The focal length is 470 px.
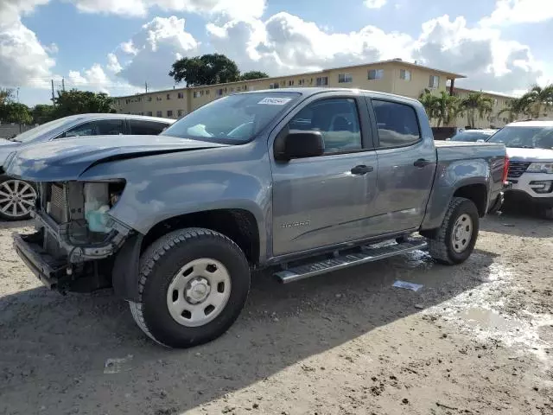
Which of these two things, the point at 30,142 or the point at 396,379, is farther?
the point at 30,142

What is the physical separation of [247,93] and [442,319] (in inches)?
109

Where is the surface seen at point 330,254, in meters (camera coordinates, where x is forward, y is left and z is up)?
(4.34, -0.50, -0.44)

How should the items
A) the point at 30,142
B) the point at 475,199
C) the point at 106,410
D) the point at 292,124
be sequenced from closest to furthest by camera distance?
1. the point at 106,410
2. the point at 292,124
3. the point at 475,199
4. the point at 30,142

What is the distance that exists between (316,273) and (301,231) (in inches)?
15.3

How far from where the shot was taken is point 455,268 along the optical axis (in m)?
5.59

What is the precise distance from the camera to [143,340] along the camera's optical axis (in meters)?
3.50

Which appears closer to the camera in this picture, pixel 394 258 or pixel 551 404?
pixel 551 404

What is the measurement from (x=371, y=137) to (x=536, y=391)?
244 cm

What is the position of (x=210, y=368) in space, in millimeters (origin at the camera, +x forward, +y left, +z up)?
(3139, 445, -1085)

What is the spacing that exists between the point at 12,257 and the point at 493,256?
603 cm

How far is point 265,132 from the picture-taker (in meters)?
3.67

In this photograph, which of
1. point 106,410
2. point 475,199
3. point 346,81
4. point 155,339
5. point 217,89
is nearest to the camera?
point 106,410

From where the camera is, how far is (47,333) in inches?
141

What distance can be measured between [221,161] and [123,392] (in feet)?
5.37

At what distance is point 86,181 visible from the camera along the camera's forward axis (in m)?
3.07

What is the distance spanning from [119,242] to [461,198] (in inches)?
161

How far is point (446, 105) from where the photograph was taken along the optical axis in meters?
39.7

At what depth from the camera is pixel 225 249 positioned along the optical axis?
131 inches

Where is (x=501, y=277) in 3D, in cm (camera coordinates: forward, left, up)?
(532, -257, -80)

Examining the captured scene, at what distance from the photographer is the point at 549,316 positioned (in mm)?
4281

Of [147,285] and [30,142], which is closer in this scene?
[147,285]

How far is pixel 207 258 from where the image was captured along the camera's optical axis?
3.27 metres
